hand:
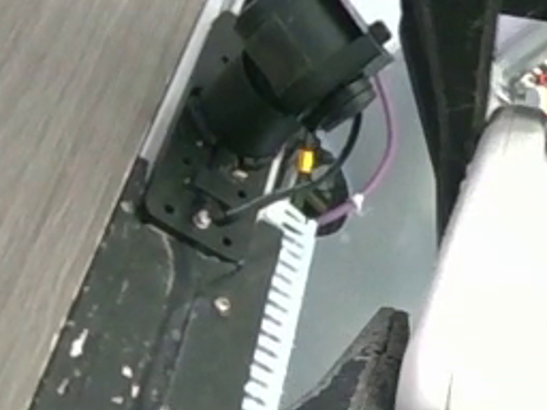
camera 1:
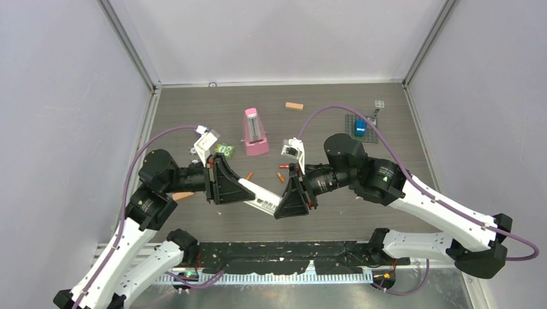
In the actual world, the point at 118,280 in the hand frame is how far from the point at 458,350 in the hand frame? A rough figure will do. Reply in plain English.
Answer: roughly 45 cm
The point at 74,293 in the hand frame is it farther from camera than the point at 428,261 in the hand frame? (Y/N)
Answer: N.
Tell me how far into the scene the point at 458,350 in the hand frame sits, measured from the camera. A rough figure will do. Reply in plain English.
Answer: 11 cm.
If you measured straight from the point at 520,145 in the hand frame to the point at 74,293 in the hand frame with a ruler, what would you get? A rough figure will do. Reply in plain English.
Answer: That's roughly 39 cm.
